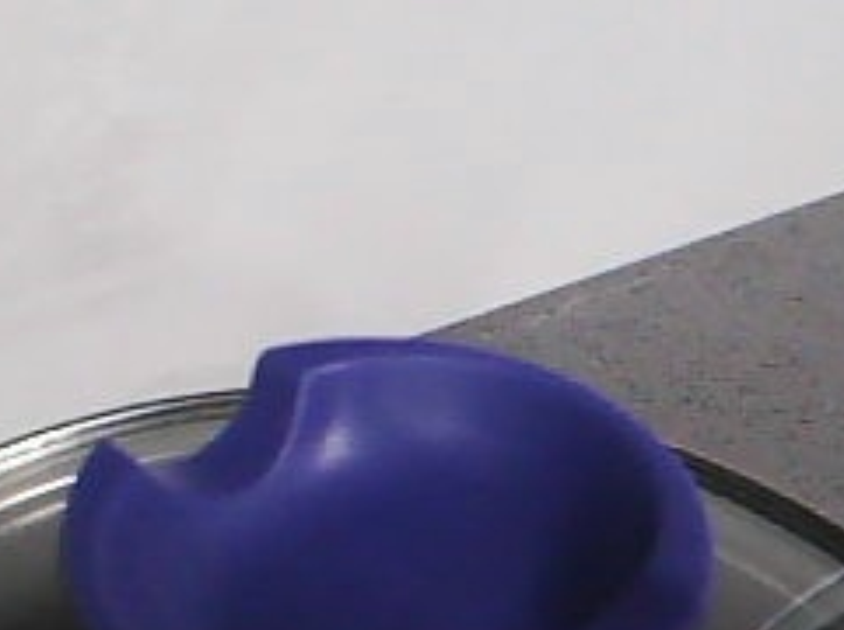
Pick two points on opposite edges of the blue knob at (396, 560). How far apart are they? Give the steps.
Physical size ≈ 6.1 cm
Endpoints: (61, 560), (716, 560)
Size in pixels = 716 - 61 = 655 px
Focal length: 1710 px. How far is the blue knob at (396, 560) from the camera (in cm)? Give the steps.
Distance = focal length × physical size / size in pixels = 1710 × 6.1 / 655 = 15.9 cm
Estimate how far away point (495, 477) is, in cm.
18.2
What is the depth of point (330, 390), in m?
0.187
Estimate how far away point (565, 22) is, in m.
0.532
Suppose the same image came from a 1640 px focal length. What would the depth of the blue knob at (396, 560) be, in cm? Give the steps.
Distance = focal length × physical size / size in pixels = 1640 × 6.1 / 655 = 15.3 cm
